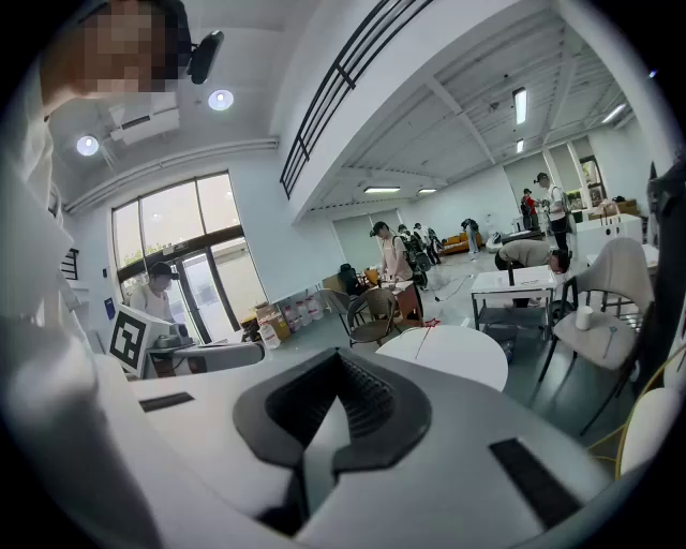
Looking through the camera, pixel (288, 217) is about 14 ft away.
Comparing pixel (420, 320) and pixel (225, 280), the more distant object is pixel (225, 280).
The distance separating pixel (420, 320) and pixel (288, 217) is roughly 13 ft.
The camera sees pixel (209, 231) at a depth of 11 ft.
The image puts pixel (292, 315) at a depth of 11 ft.
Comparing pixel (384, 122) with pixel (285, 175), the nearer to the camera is pixel (384, 122).
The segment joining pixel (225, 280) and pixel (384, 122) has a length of 15 ft.
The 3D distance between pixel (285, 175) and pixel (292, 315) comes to 12 ft.
